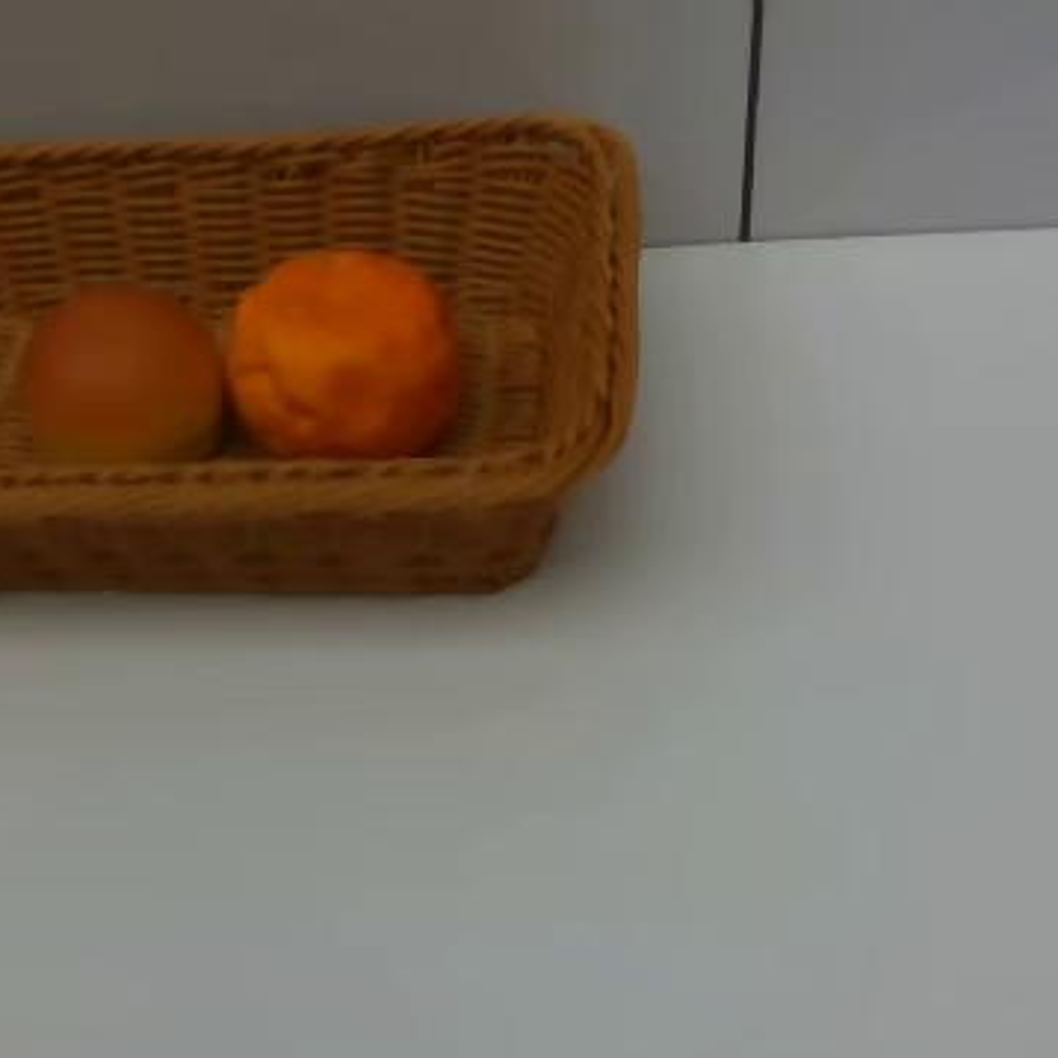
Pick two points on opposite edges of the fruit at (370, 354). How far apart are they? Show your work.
True span: about 7.2 cm
Edges: (229, 354), (459, 354)
Apparent span = 459 - 229 = 230 px
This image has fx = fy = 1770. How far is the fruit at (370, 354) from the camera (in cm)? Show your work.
Distance = focal length * true span / apparent span = 1770 * 7.2 / 230 = 55.4 cm
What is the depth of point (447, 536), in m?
0.52
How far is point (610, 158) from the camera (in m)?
0.59
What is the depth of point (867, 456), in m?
0.58
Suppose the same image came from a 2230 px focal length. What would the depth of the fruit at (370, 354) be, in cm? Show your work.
Distance = focal length * true span / apparent span = 2230 * 7.2 / 230 = 69.8 cm
